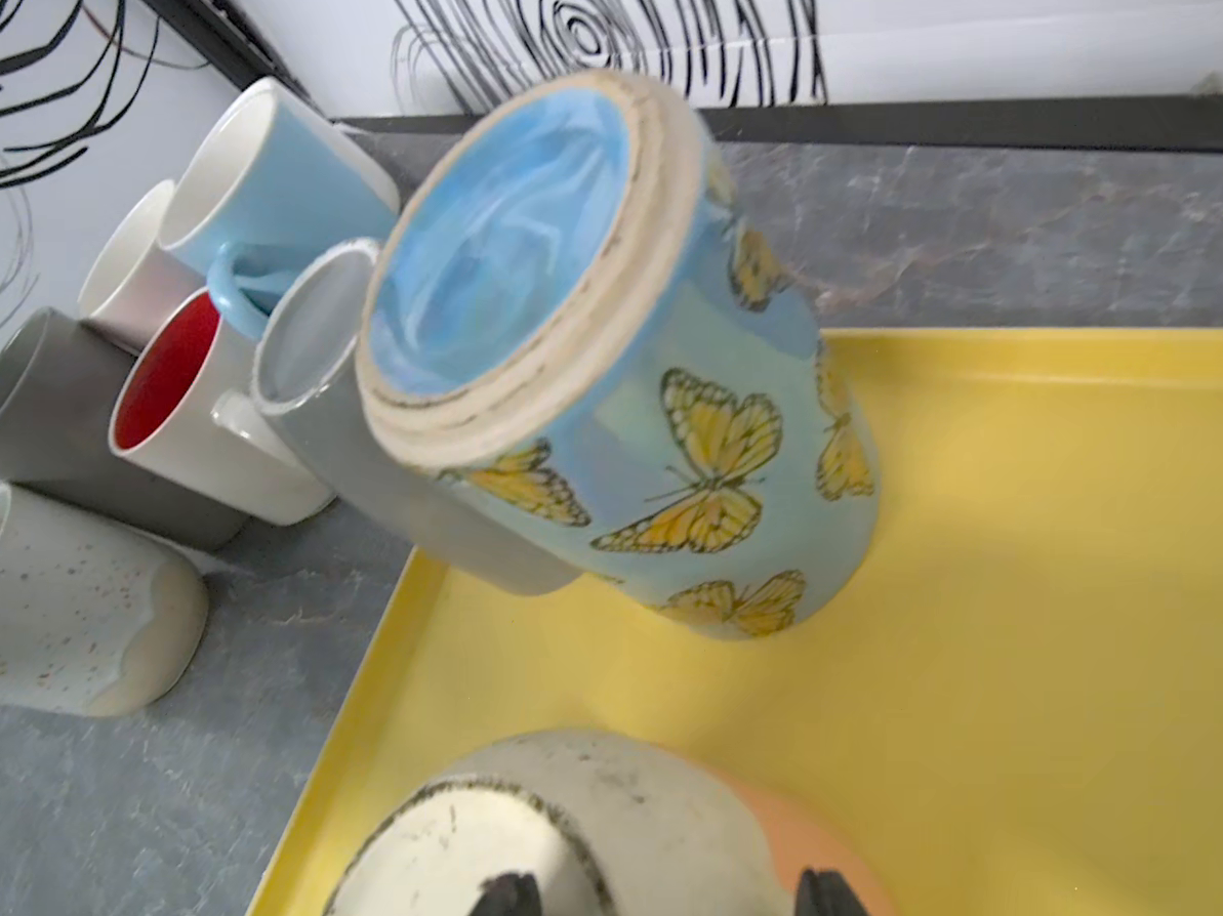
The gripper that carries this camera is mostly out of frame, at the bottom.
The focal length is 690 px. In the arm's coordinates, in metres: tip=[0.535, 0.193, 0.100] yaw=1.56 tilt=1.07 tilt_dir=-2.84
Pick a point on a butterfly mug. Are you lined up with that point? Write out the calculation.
Butterfly mug: at (597, 367)
Going straight down, the gripper lands at: (658, 907)
Offset right in the image ≈ 0.004 m
Offset up in the image ≈ 0.069 m
Image right, in the arm's axes = (cos(yaw), sin(yaw)) = (cos(1.56), sin(1.56)) = (0.011, 1.000)
Image up, in the arm's axes = (-sin(yaw), cos(yaw)) = (-1.000, 0.011)
Move = offset right * image right + offset up * image up = 0.004 * (0.011, 1.000) + 0.069 * (-1.000, 0.011) = (-0.069, 0.005) m
New position = tip + move = (0.535, 0.193) + (-0.069, 0.005) = (0.466, 0.198) m
Distance to move = sqrt((-0.069)^2 + 0.005^2) = 0.069 m
Lined up (within 0.02 m)? 0.069 >= 0.02, so no
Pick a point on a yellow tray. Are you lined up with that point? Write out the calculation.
Yellow tray: at (1218, 708)
Going straight down, the gripper lands at: (658, 907)
Offset right in the image ≈ 0.084 m
Offset up in the image ≈ 0.033 m
Image right, in the arm's axes = (cos(yaw), sin(yaw)) = (cos(1.56), sin(1.56)) = (0.011, 1.000)
Image up, in the arm's axes = (-sin(yaw), cos(yaw)) = (-1.000, 0.011)
Move = offset right * image right + offset up * image up = 0.084 * (0.011, 1.000) + 0.033 * (-1.000, 0.011) = (-0.032, 0.084) m
New position = tip + move = (0.535, 0.193) + (-0.032, 0.084) = (0.503, 0.277) m
Distance to move = sqrt((-0.032)^2 + 0.084^2) = 0.090 m
Lined up (within 0.02 m)? 0.090 >= 0.02, so no
